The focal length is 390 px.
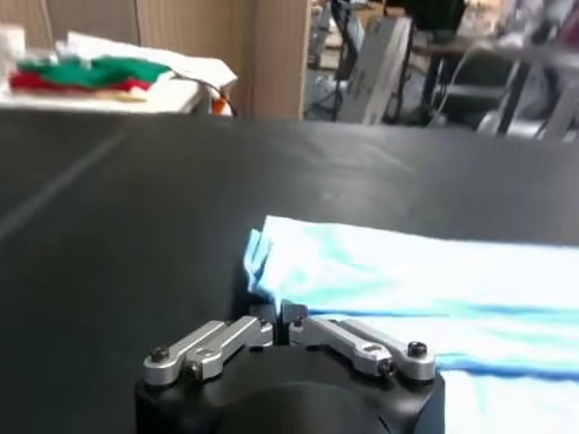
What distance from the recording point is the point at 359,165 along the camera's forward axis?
443 mm

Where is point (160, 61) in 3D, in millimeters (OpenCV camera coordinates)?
(-277, -332, 810)

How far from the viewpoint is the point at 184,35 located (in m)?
1.585

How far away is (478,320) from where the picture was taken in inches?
10.01

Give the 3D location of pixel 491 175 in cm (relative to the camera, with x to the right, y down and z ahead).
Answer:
(22.4, -4.6, 44.7)

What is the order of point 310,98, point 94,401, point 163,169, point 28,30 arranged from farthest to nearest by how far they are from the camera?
point 310,98 → point 28,30 → point 163,169 → point 94,401

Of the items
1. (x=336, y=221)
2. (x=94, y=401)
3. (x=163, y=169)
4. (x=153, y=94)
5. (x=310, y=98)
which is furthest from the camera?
(x=310, y=98)

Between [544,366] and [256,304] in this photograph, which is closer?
[544,366]

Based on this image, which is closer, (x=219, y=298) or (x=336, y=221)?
(x=219, y=298)

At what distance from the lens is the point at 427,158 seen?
0.475 meters

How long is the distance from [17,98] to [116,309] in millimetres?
560

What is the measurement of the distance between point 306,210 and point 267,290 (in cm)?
10.6

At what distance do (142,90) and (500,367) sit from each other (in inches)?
23.75

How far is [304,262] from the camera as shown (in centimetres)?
28.2

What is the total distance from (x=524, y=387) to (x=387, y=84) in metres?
2.380

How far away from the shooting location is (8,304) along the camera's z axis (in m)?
0.219

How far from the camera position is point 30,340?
0.653 ft

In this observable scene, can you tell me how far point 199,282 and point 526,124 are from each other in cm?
303.2

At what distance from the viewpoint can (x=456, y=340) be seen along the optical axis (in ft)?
0.829

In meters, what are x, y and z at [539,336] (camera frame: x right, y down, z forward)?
(0.142, 0.068, 0.231)

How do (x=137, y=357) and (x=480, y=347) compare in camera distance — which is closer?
(x=137, y=357)

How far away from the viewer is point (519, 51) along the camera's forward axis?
1.608 meters

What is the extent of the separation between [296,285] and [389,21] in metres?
2.415
